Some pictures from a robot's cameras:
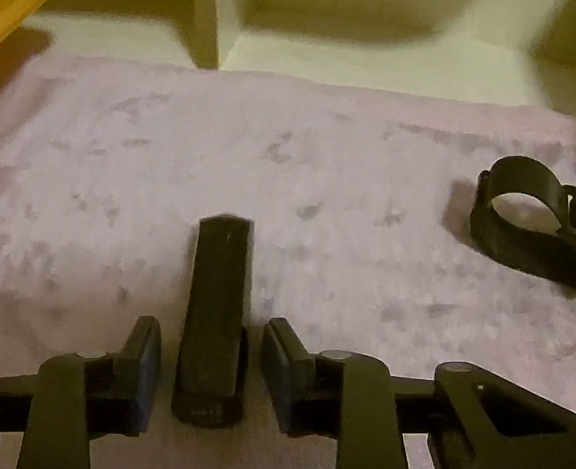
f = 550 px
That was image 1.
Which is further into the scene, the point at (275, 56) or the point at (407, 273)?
The point at (275, 56).
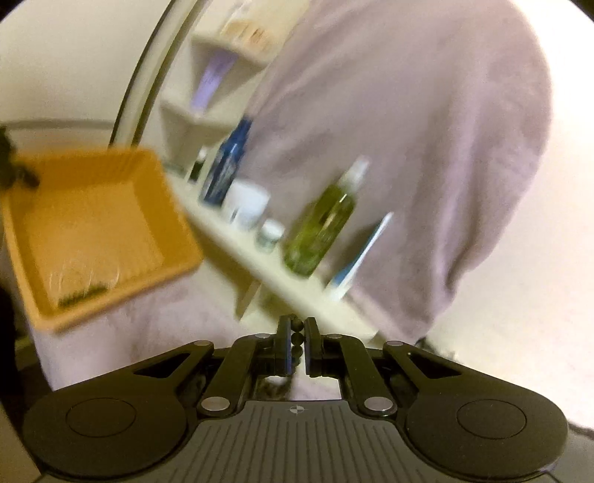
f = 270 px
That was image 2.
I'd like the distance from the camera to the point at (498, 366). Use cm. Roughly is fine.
Depth: 35 centimeters.
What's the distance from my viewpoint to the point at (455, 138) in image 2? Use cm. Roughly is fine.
The depth is 29 centimeters.
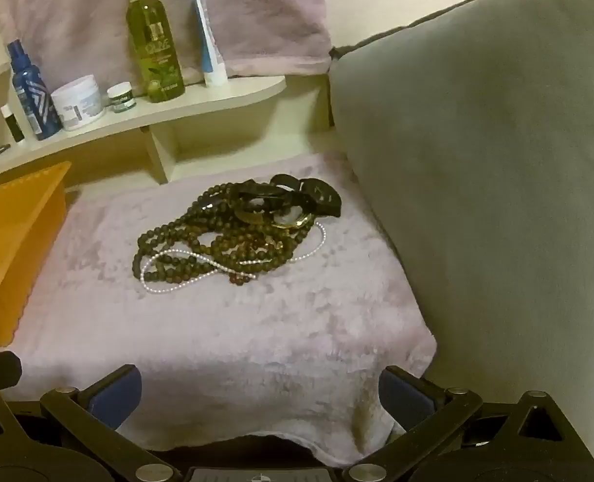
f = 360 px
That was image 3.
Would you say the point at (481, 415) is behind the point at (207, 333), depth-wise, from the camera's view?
no
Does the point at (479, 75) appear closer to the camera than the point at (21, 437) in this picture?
no
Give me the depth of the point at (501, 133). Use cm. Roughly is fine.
Its depth is about 21 centimeters.
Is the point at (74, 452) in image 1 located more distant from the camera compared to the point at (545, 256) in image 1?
no
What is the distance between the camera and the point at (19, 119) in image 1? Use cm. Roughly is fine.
I'd say 24 centimeters.
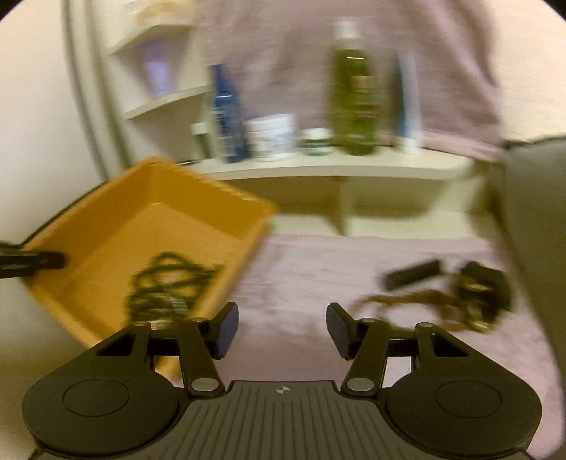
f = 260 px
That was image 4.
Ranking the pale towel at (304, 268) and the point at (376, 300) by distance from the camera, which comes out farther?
The pale towel at (304, 268) is further.
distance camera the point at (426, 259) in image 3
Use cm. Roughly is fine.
That's 28 centimeters.
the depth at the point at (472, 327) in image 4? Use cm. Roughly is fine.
Somewhere near 19 centimeters.
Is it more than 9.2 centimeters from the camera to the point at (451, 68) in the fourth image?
yes
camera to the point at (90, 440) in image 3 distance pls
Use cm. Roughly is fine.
The depth is 5 centimeters.
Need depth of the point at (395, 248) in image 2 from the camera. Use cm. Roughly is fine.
Close to 36 centimeters.
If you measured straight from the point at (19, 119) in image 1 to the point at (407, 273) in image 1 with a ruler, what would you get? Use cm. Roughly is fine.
Best guess: 19 centimeters.
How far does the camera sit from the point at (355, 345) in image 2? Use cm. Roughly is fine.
About 9 centimeters from the camera.
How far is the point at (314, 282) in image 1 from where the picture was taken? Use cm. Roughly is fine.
Roughly 19 centimeters from the viewpoint.
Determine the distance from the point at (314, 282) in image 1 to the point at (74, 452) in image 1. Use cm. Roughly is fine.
Roughly 14 centimeters in a straight line.
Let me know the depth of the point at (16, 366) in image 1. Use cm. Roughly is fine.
It's 16 centimeters away.
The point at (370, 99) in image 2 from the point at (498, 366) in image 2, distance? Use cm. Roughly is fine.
Roughly 47 centimeters in a straight line.
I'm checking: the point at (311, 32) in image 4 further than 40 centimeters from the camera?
no
